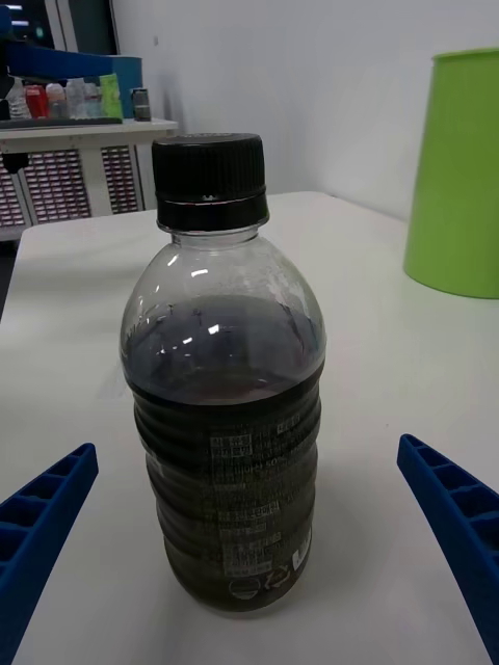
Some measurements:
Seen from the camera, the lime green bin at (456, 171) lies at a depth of 39.0cm.
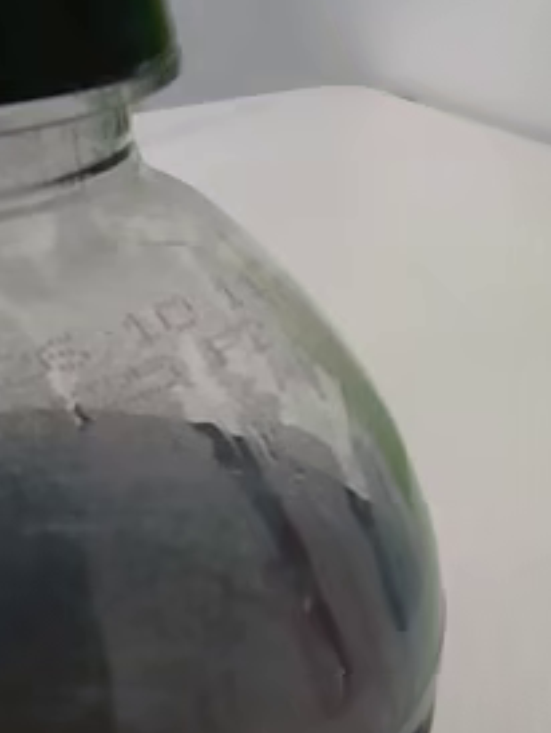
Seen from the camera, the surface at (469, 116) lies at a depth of 78.7cm.
